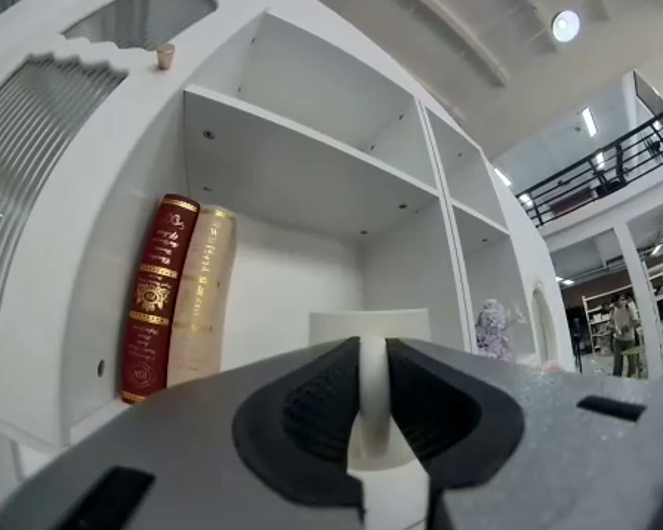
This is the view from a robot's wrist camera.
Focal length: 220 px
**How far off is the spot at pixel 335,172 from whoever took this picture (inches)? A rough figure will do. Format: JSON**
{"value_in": 12}

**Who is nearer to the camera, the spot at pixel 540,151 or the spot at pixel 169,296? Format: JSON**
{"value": "spot at pixel 169,296"}

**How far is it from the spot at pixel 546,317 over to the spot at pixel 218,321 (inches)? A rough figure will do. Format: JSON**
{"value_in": 65}

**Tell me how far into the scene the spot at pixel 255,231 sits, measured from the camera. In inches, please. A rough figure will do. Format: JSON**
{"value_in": 17}

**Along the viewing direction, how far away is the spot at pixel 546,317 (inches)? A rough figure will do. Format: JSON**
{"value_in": 39}

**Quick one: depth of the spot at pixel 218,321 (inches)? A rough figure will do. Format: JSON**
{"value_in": 10}

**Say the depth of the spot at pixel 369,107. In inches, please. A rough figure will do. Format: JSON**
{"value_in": 18}

